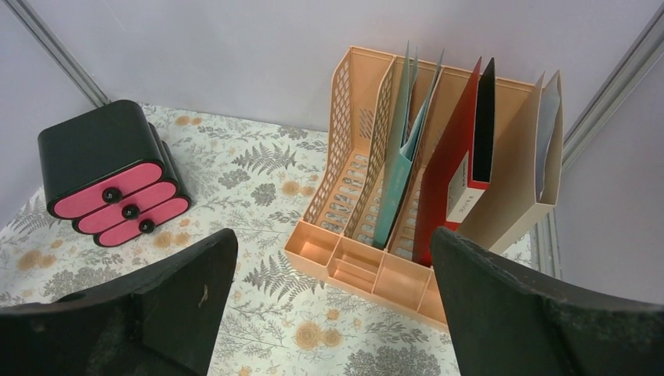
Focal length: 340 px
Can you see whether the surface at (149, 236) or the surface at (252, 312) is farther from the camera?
The surface at (149, 236), it's more distant.
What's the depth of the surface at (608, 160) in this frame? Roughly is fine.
It's roughly 22 inches from the lens.
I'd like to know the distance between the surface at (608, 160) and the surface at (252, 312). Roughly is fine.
The distance is about 26 inches.
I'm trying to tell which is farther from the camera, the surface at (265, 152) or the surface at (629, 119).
The surface at (265, 152) is further away.
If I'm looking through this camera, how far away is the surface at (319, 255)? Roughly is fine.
The surface at (319, 255) sits about 26 inches away.
